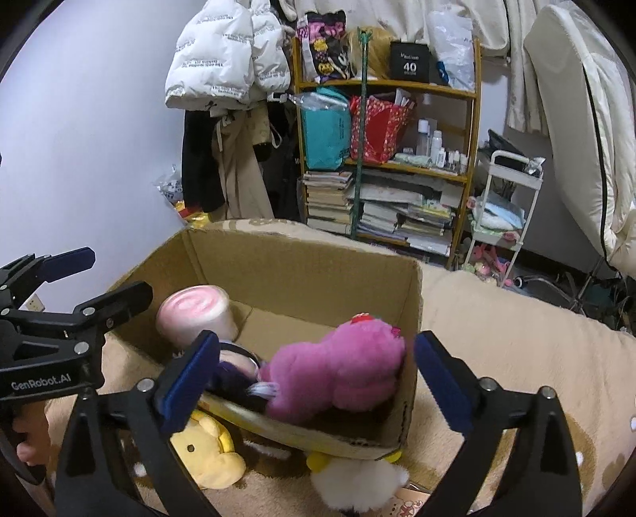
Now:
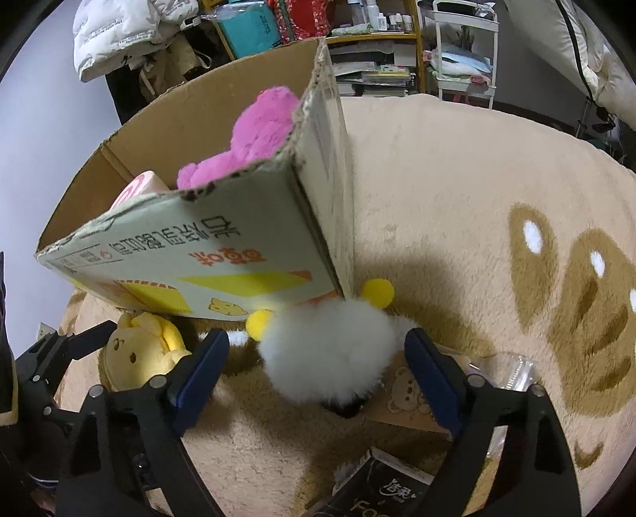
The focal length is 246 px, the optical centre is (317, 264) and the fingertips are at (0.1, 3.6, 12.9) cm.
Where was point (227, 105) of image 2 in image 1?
[319, 275]
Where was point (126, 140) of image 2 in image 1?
[212, 247]
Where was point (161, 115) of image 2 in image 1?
[256, 247]
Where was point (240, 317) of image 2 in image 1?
[293, 446]
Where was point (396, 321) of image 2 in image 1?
[398, 469]
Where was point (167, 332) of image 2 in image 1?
[223, 435]
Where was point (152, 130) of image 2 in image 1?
[243, 255]
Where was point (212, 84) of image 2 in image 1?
[315, 252]
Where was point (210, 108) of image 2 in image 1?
[304, 269]
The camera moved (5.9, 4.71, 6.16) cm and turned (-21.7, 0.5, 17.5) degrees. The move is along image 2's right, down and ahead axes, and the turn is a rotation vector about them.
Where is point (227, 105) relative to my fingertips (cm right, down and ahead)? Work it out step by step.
Match in image 1: (319, 275)
Lens distortion: too large to triangulate
Depth ≈ 15.0 cm
Right of the camera ≈ -6.8 cm
Down from the camera ≈ -12.1 cm
From the fingertips = (right, down, depth) - fingertips = (-6.8, -12.1, 15.0) - (0.1, 3.6, 12.9) = (-6.9, -15.7, 2.1) cm
If I closed now, would that point be between the fingertips? no
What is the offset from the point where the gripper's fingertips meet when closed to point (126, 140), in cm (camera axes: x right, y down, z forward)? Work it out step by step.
Match in image 1: (212, 247)
Lens distortion: too large to triangulate
Depth ≈ 16.5 cm
Right of the camera ≈ -19.0 cm
Down from the camera ≈ -12.3 cm
From the fingertips = (right, down, depth) - fingertips = (-19.0, -12.3, 16.5) - (0.1, 3.6, 12.9) = (-19.1, -15.9, 3.6) cm
If I closed now, would that point be between the fingertips? no
